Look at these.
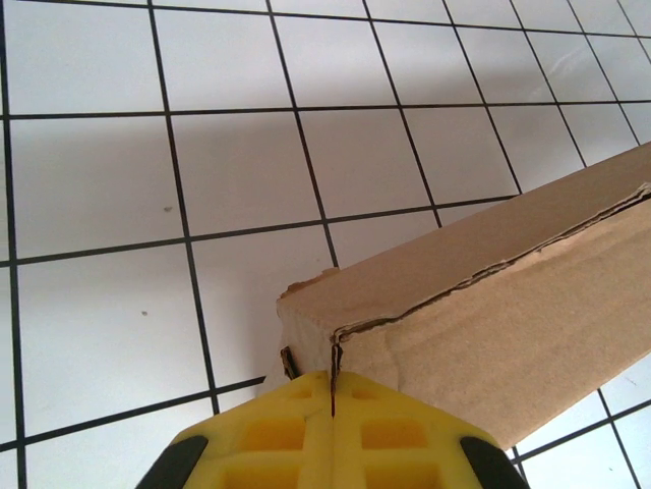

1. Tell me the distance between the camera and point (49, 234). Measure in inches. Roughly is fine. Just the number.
10
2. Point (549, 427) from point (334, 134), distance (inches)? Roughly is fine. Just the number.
11
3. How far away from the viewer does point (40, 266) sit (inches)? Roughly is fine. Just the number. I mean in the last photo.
9
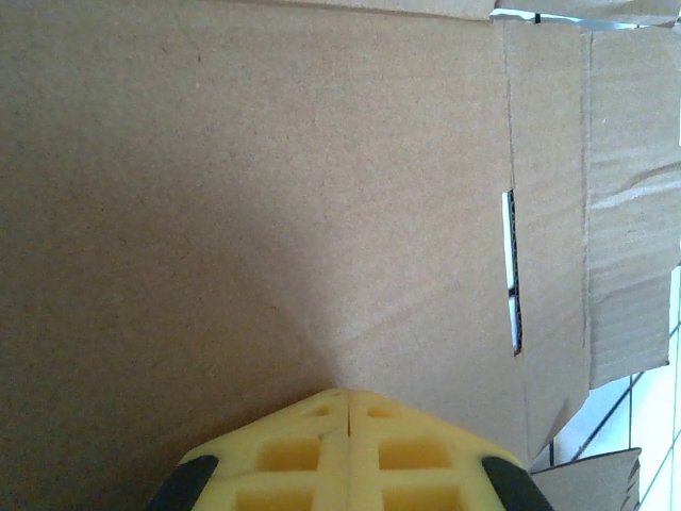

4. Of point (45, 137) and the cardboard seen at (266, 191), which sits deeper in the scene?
cardboard seen at (266, 191)
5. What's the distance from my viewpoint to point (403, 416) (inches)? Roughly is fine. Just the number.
3
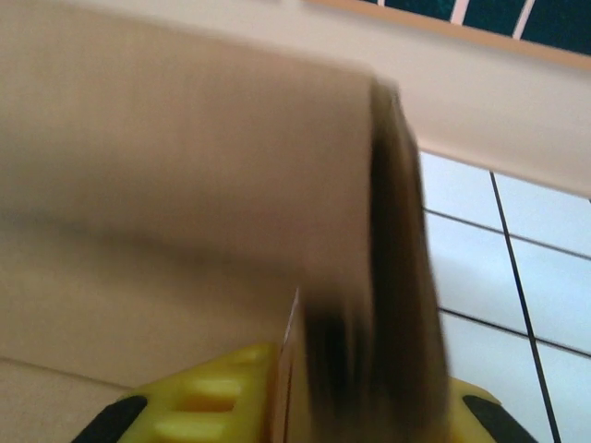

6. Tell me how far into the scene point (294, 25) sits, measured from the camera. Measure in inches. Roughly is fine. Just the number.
15
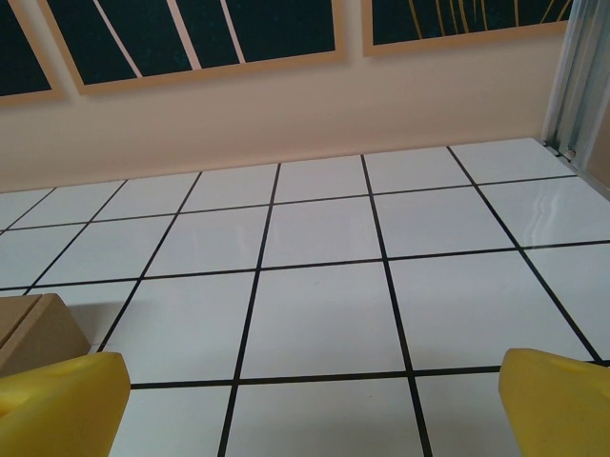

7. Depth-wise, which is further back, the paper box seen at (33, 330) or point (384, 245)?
point (384, 245)
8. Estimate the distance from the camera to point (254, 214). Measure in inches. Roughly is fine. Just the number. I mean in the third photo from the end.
3
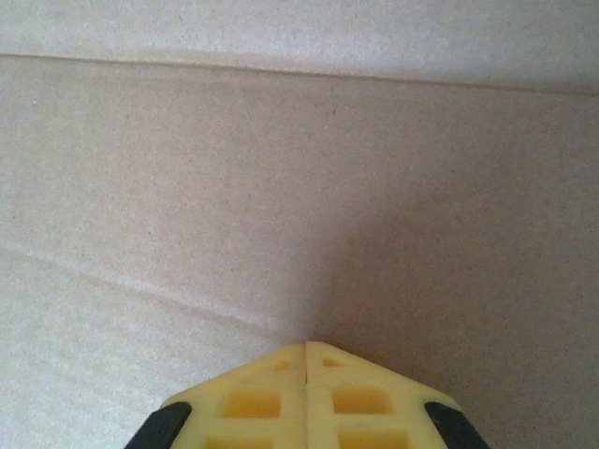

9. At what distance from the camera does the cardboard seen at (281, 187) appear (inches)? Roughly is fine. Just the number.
4
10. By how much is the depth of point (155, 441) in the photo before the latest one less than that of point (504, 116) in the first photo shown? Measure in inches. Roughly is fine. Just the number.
8
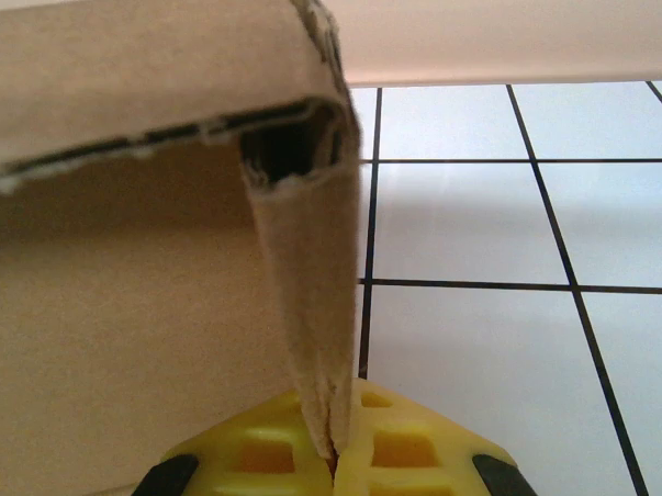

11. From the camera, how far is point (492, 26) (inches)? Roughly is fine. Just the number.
14
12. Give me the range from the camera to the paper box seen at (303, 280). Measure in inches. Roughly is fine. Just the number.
2
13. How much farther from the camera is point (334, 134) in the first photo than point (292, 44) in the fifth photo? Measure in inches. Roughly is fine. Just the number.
9
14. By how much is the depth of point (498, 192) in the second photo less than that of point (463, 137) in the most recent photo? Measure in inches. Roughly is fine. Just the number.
7
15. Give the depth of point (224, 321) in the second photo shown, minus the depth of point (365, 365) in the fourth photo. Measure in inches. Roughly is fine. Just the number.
-5
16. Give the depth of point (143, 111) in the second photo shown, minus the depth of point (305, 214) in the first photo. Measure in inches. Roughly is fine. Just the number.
-9
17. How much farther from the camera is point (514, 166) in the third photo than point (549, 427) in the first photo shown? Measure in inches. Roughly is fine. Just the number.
4
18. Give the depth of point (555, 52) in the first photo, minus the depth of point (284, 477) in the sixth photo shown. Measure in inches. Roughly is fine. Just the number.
16
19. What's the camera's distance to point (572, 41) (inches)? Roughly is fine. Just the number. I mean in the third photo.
13
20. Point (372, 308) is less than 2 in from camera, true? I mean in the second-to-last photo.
no
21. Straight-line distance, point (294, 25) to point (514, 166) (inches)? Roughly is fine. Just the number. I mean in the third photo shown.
11
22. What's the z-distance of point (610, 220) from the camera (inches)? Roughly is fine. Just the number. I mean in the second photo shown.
7
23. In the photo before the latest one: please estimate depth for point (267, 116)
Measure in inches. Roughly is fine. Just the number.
4
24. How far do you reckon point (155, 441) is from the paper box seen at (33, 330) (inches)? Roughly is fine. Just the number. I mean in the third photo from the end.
4
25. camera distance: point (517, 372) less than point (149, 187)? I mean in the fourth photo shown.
yes
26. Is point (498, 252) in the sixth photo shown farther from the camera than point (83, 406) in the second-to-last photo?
yes
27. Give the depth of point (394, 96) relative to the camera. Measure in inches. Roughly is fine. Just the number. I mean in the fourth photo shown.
18
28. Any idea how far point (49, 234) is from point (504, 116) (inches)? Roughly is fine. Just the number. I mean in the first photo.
16
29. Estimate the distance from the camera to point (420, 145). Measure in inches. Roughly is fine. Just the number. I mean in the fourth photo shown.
19
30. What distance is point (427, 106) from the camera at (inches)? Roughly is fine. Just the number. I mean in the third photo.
15
